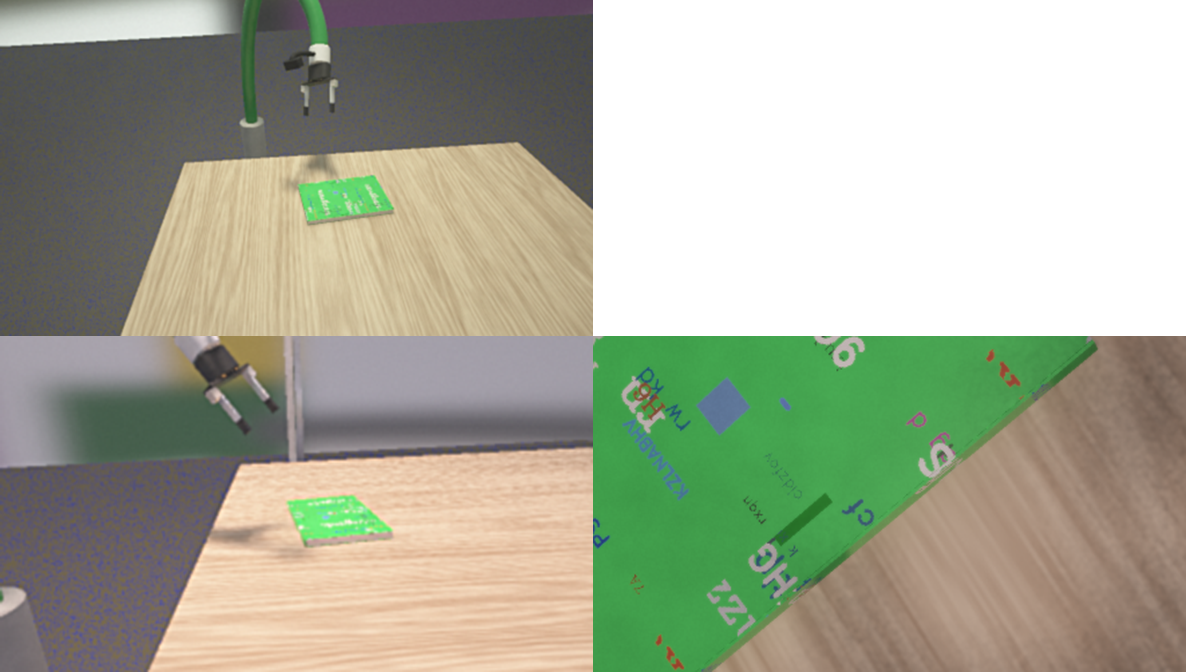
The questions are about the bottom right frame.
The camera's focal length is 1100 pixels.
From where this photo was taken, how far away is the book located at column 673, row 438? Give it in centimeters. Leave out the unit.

34.4

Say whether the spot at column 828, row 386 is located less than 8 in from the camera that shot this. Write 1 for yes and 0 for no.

0

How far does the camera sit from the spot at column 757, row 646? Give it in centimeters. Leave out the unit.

35.2

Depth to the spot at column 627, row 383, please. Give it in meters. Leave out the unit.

0.348

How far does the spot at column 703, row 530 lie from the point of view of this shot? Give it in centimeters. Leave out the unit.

34.1

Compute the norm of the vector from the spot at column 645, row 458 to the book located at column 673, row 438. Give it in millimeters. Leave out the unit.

11

